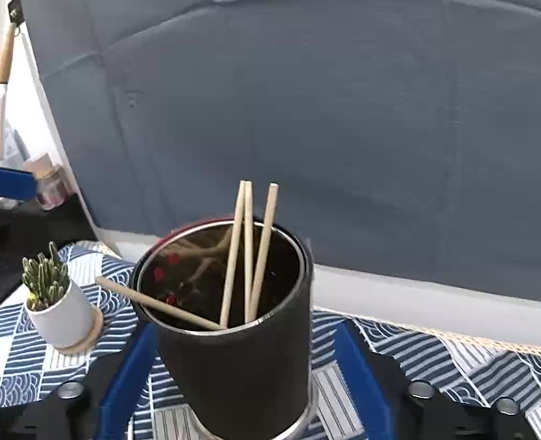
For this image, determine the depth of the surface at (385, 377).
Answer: ~78mm
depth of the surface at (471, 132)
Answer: ~240mm
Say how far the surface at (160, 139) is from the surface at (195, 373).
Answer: ~311mm
